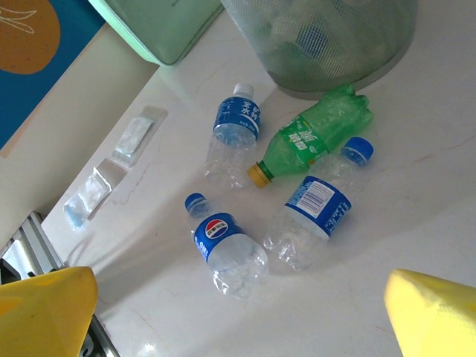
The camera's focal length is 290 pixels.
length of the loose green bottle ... 15.8 centimeters.
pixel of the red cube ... No red cube in view.
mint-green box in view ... Yes.
